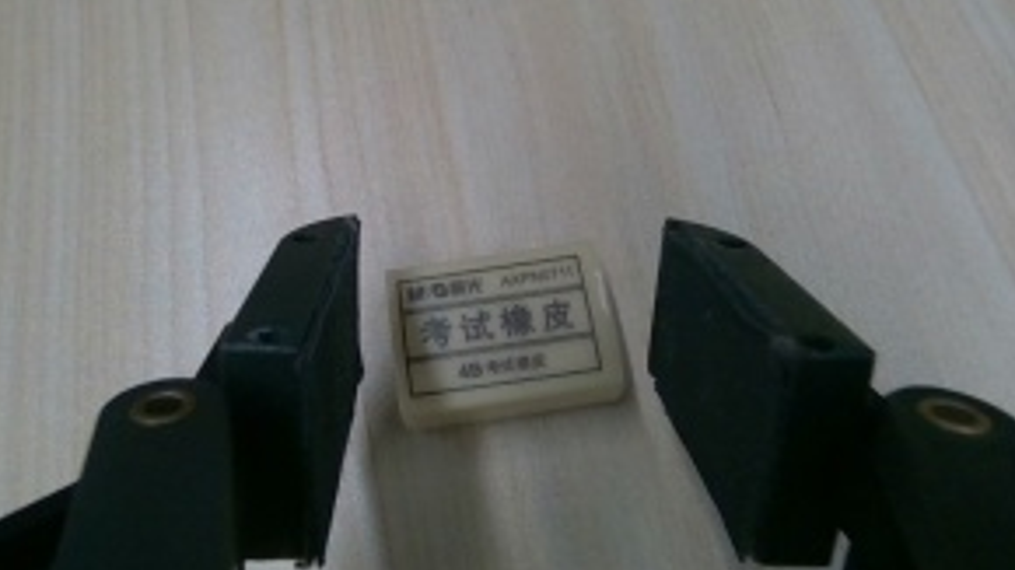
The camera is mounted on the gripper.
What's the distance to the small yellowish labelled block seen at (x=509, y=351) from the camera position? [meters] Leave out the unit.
0.108
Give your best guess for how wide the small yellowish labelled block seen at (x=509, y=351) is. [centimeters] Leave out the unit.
3.1
